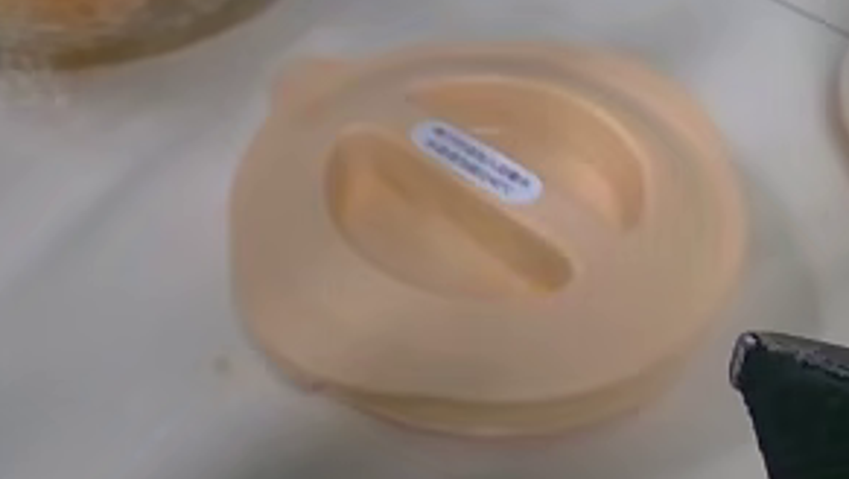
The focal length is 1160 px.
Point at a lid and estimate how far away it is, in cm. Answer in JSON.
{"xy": [488, 238], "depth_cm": 29.2}
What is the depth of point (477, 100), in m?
0.325
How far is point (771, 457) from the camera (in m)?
0.095
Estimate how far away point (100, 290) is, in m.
0.317
